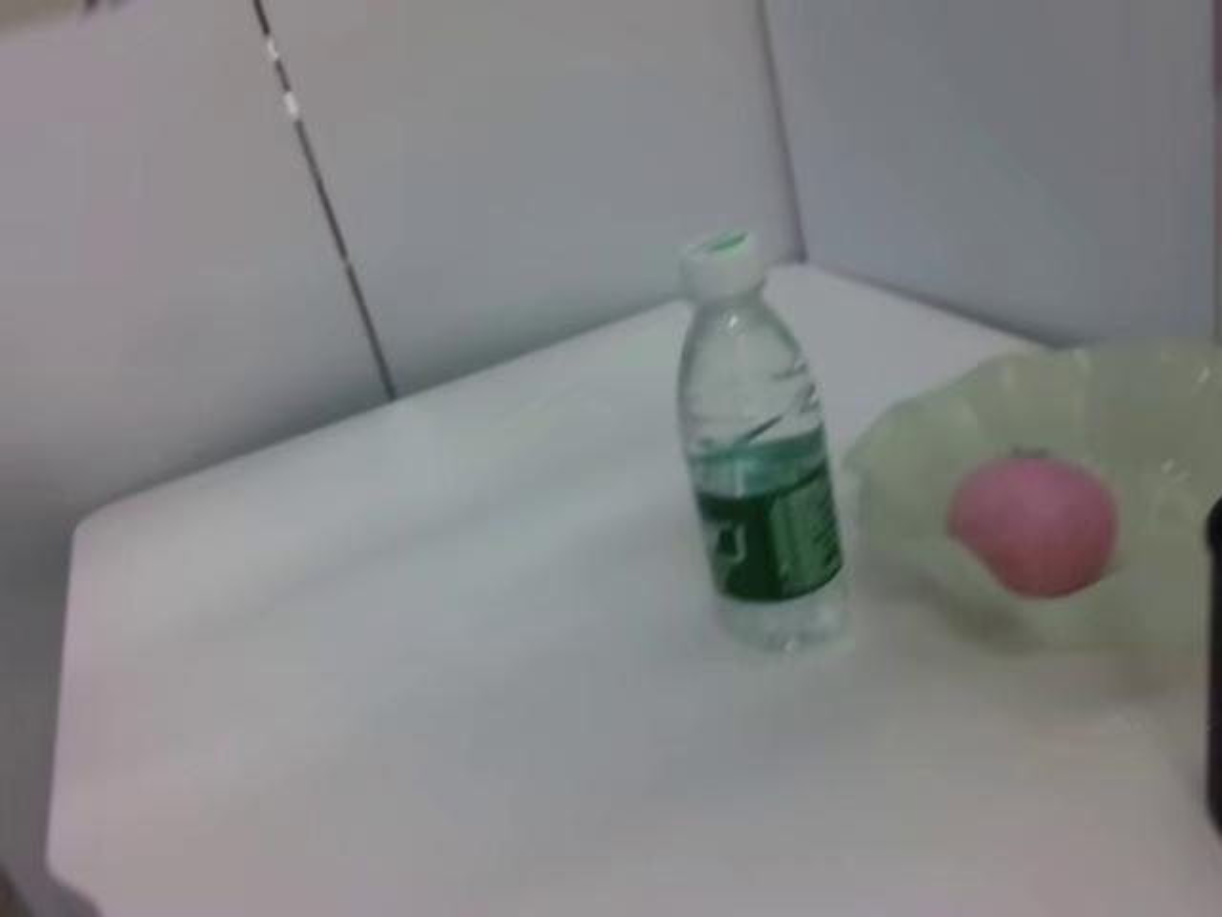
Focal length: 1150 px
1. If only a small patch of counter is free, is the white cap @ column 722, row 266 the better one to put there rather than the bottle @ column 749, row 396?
yes
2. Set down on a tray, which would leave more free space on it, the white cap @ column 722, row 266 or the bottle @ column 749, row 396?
the white cap
